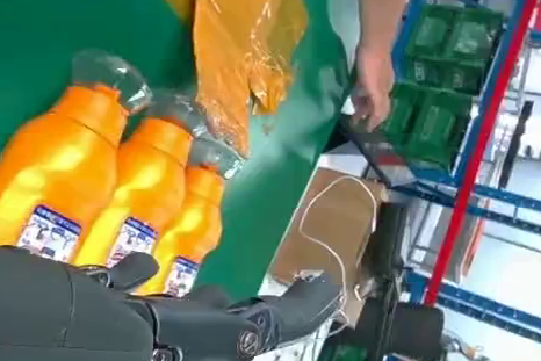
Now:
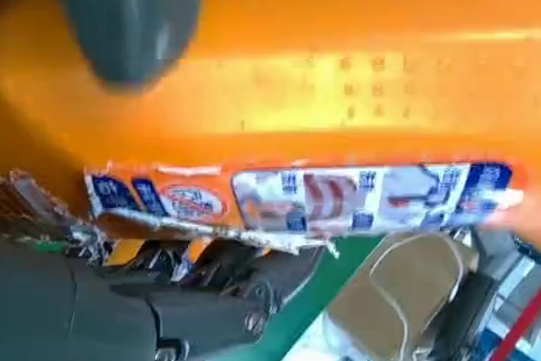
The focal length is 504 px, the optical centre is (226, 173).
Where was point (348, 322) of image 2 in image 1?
[292, 276]
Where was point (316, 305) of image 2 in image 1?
[260, 269]
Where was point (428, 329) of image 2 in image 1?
[361, 262]
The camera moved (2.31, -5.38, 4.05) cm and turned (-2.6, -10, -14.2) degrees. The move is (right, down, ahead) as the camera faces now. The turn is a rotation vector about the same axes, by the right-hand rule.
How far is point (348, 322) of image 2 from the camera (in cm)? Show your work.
In image 1: (292, 276)
Lens distortion: small
Without the rotation = (292, 276) rotated by (2.6, 10, 14.2) degrees = (357, 280)
Shift in y = 280 − 322 = -42 px
Pixels from centre = 280 − 173 = 107 px
Depth = (focal length × move down − pixels from centre × move ahead) ÷ shift = (504 × (-5.38) − 107 × 4.05) ÷ (-42) = (-2711.52 − 433.35) ÷ (-42) = -3144.87 ÷ (-42) = 74.9 cm
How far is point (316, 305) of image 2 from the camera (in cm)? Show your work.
In image 1: (260, 269)
Lens distortion: small
Without the rotation = (260, 269) rotated by (2.6, 10, 14.2) degrees = (326, 264)
Shift in y = 264 − 305 = -41 px
Pixels from centre = 264 − 173 = 91 px
Depth = (focal length × move down − pixels from centre × move ahead) ÷ shift = (504 × (-5.38) − 91 × 4.05) ÷ (-41) = (-2711.52 − 368.55) ÷ (-41) = -3080.07 ÷ (-41) = 75.1 cm
